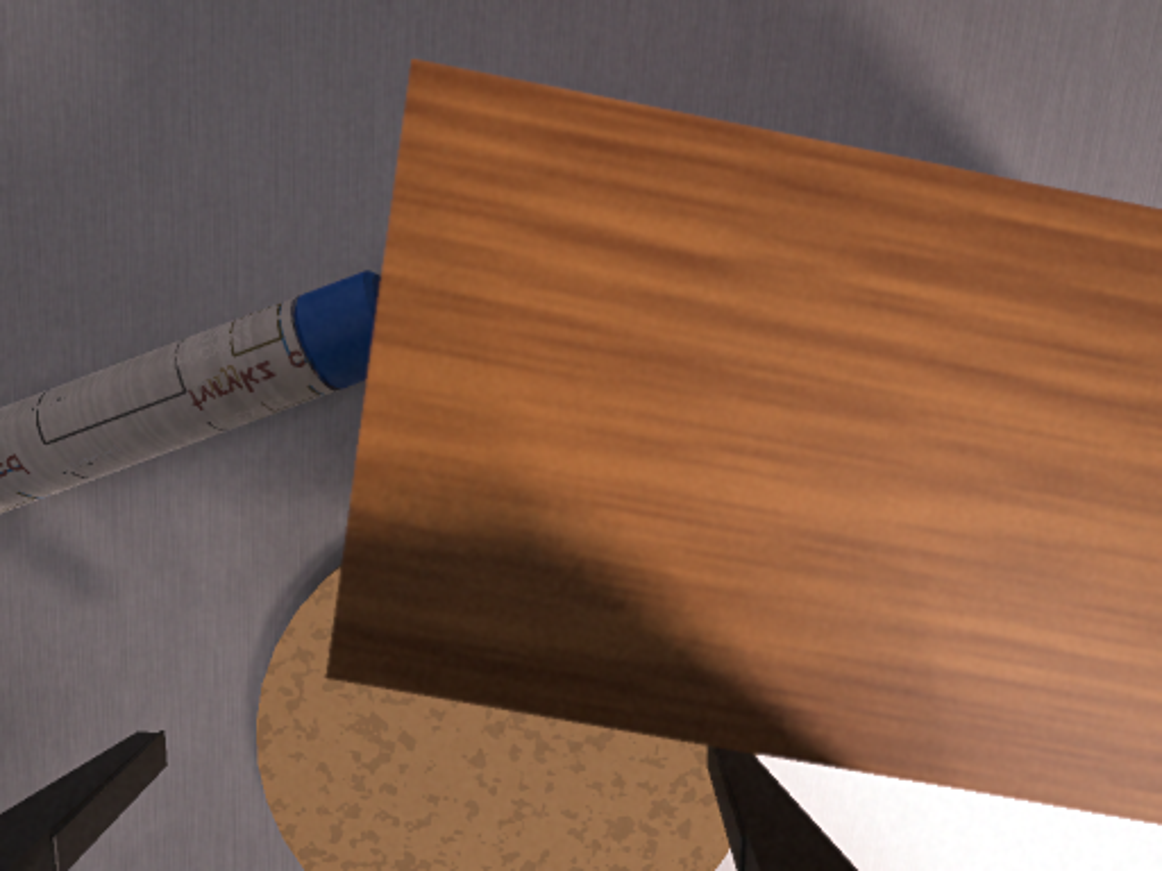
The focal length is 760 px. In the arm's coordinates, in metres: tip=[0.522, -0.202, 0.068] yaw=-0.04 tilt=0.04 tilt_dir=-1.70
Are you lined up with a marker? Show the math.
Marker: at (187, 391)
Where the gripper would land: (458, 681)
Gap right in the picture ≈ -0.037 m
Gap up in the picture ≈ 0.055 m
Picture right, in the arm's axes = (cos(yaw), sin(yaw)) = (cos(-0.04), sin(-0.04)) = (0.999, -0.040)
Picture up, in the arm's axes = (-sin(yaw), cos(yaw)) = (0.040, 0.999)
Move = gap right × picture right + gap up × picture up = -0.037 × (0.999, -0.040) + 0.055 × (0.040, 0.999) = (-0.035, 0.056) m
New position = tip + move = (0.522, -0.202) + (-0.035, 0.056) = (0.487, -0.146) m
Distance to move = √((-0.035)² + 0.056²) = 0.066 m
Lined up (within 0.02 m)? 0.066 ≥ 0.02, so no
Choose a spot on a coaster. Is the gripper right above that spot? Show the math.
Coaster: at (466, 779)
Where the gripper would land: (458, 681)
Gap right in the picture ≈ 0.001 m
Gap up in the picture ≈ -0.019 m
Picture right, in the arm's axes = (cos(yaw), sin(yaw)) = (cos(-0.04), sin(-0.04)) = (0.999, -0.040)
Picture up, in the arm's axes = (-sin(yaw), cos(yaw)) = (0.040, 0.999)
Move = gap right × picture right + gap up × picture up = 0.001 × (0.999, -0.040) + (-0.019) × (0.040, 0.999) = (0.000, -0.019) m
New position = tip + move = (0.522, -0.202) + (0.000, -0.019) = (0.522, -0.221) m
Distance to move = √(0.000² + (-0.019)²) = 0.019 m
Lined up (within 0.02 m)? 0.019 < 0.02, so yes
